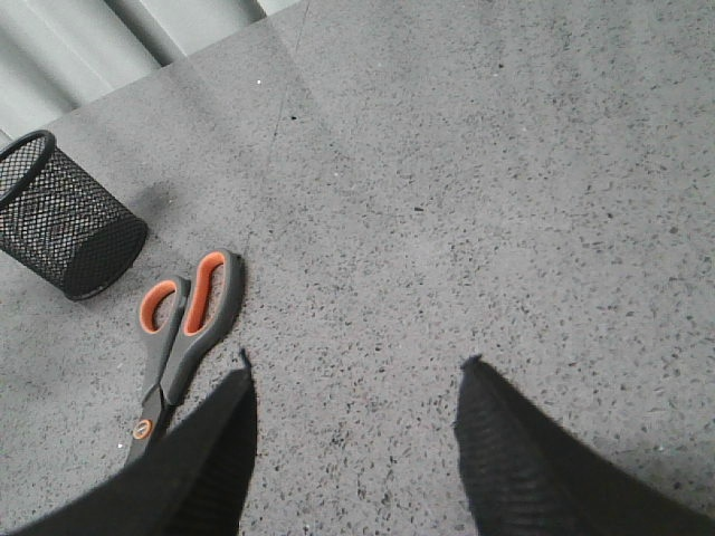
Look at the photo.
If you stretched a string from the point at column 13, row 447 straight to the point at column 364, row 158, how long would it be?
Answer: 28.5 centimeters.
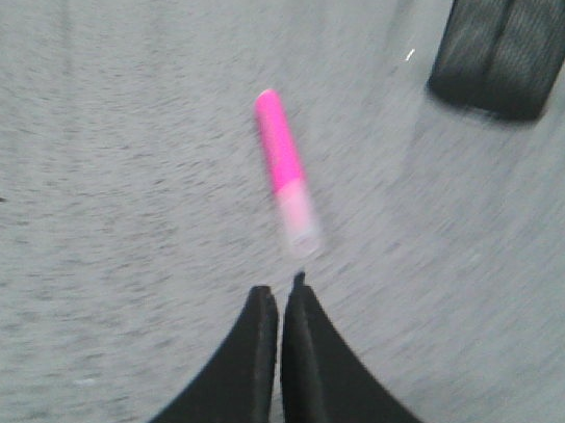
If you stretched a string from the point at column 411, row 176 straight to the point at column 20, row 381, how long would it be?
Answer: 19.6 centimeters.
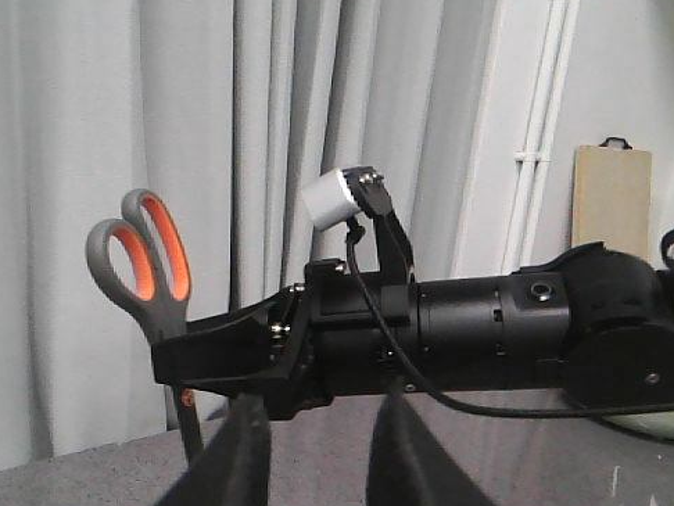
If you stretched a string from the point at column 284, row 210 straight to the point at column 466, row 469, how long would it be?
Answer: 79.5 centimeters.
